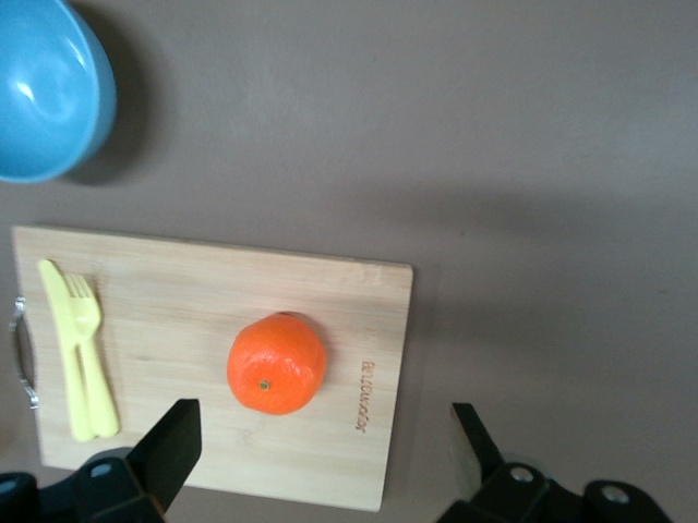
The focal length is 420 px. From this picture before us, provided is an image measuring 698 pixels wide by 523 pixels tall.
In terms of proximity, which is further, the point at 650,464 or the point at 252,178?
the point at 650,464

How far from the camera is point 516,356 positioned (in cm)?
36.0

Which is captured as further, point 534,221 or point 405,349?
point 405,349

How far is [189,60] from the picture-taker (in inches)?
12.39

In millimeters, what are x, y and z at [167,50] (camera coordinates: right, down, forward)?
(-139, -162, 314)

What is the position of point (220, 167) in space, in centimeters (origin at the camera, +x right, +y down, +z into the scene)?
(-10.4, -7.8, 33.4)

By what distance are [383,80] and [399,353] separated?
8.48 inches

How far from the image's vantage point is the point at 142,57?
316 millimetres

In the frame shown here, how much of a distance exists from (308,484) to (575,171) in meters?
0.356

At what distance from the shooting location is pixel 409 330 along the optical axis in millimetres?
360

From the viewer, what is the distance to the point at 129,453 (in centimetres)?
11.5

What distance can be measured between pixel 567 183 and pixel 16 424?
21.44 inches

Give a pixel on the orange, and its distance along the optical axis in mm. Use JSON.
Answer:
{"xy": [275, 365], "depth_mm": 304}

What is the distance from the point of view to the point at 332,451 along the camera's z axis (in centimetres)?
38.3

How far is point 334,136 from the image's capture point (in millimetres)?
323

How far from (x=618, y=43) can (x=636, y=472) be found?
0.364 metres

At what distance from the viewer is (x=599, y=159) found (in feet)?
1.037
